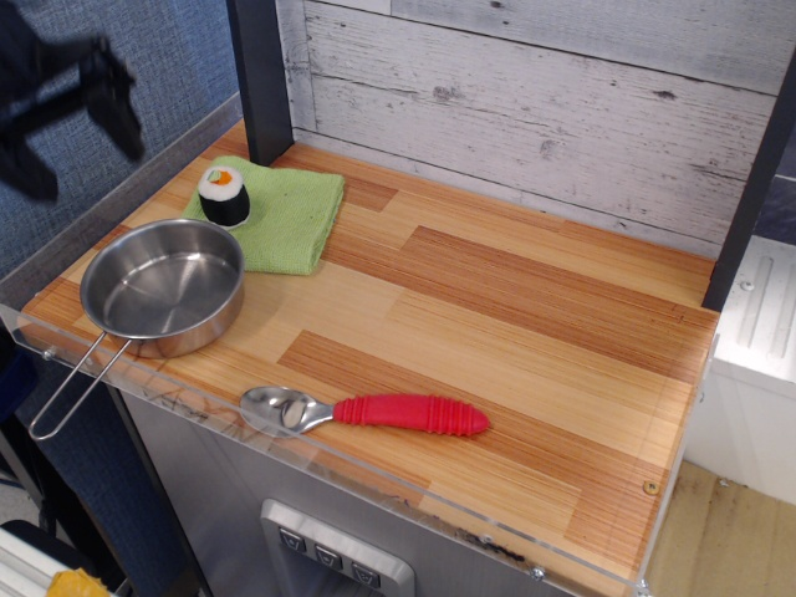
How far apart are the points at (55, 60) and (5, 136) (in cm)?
5.0
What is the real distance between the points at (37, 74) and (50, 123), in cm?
2.8
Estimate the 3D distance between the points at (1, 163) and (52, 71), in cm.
5.8
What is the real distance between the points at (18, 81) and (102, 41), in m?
0.043
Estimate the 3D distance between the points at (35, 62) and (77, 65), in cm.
2.4
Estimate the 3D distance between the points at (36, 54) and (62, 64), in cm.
2.3
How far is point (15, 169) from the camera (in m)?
0.388
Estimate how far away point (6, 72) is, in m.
0.350
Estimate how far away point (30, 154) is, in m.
0.410
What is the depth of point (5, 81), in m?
0.353
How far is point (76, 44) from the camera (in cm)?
36.7
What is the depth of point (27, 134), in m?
0.385
